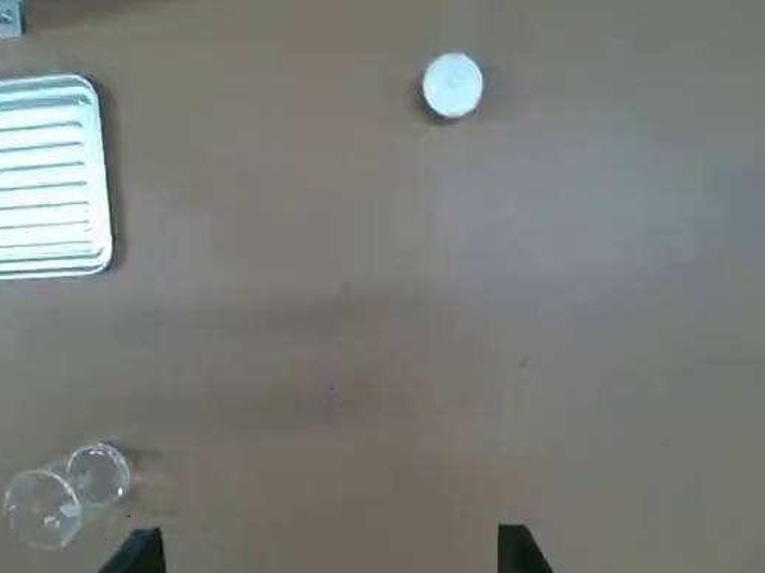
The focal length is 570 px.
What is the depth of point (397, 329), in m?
0.56
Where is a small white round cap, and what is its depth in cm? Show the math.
Pixel: (452, 87)
Opposite edges: (452, 53), (452, 119)
Apparent size = 119 - 53 = 66 px
Real size ≈ 5.5 cm
Depth = focal length × real size / apparent size = 570 × 5.5 / 66 = 47.5 cm
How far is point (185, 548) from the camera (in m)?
0.62
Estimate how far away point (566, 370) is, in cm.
54.3
